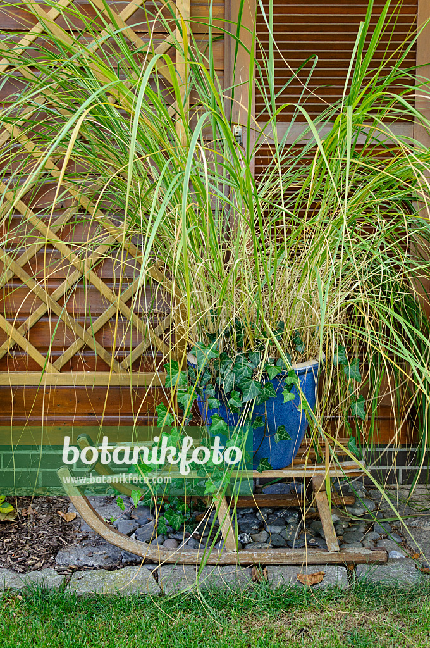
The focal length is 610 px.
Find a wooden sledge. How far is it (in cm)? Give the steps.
Position in the image: (229, 528)
Opposite edges: (78, 512), (386, 554)
Size in pixels = √((386 − 78)² + (554 − 512)²) = 311 px
True size ≈ 93.4 cm
Distance = focal length × true size ÷ size in pixels = 610 × 93.4 ÷ 311 = 183.2 cm
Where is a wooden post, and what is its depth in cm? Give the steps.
Position in the image: (325, 512)
Opposite edges: (316, 476), (334, 550)
Size in pixels = √((334 − 316)² + (550 − 476)²) = 76 px
True size ≈ 23.9 cm
Distance = focal length × true size ÷ size in pixels = 610 × 23.9 ÷ 76 = 191.8 cm
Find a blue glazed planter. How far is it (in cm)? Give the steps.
Position in the image: (276, 416)
Opposite edges: (253, 435), (319, 362)
Size in pixels = √((319 − 253)² + (435 − 362)²) = 98 px
True size ≈ 30.4 cm
Distance = focal length × true size ÷ size in pixels = 610 × 30.4 ÷ 98 = 189.2 cm
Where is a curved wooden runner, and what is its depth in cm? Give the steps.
Position in the image: (213, 555)
Opposite edges: (81, 516), (386, 560)
Size in pixels = √((386 − 81)² + (560 − 516)²) = 308 px
True size ≈ 92.1 cm
Distance = focal length × true size ÷ size in pixels = 610 × 92.1 ÷ 308 = 182.4 cm
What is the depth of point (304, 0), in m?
2.53
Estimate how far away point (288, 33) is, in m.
2.52
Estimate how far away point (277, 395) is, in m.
1.86
